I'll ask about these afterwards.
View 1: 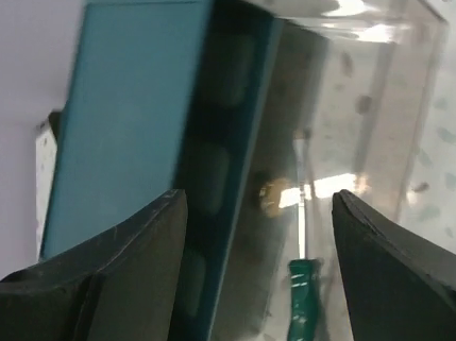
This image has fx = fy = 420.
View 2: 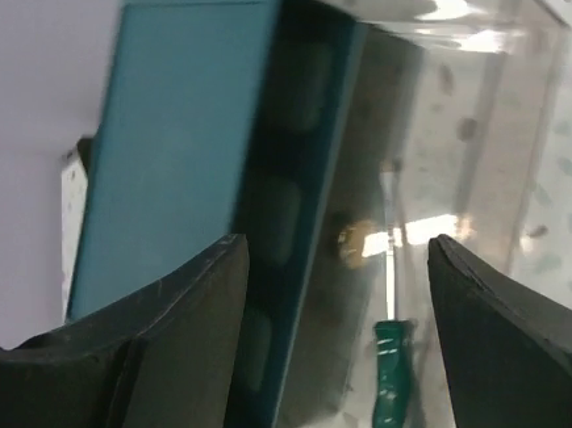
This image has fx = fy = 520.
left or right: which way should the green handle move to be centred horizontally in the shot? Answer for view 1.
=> left
